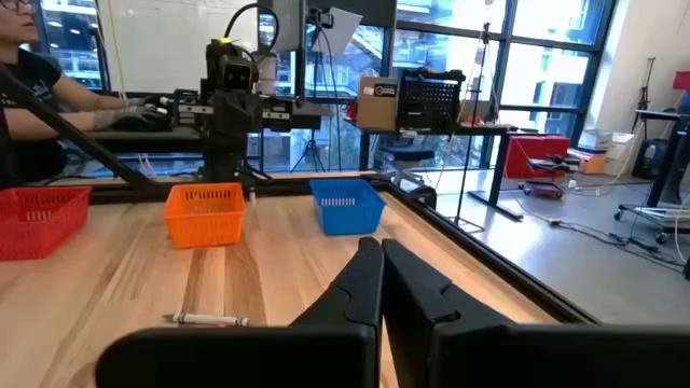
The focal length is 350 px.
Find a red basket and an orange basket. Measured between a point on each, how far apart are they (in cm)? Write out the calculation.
Red basket: pixel (49, 222), depth ~ 45.4 cm
Orange basket: pixel (197, 204), depth ~ 62.3 cm
Difference across the image ~ 12.5 cm
Depth difference = 62.3 - 45.4 = 16.9 cm
Straight-line distance = sqrt(difference across the image**2 + depth difference**2) = sqrt(12.5**2 + 16.9**2) = 21.0 cm
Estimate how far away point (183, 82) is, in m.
2.55
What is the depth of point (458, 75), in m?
2.46
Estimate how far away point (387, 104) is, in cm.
254.4
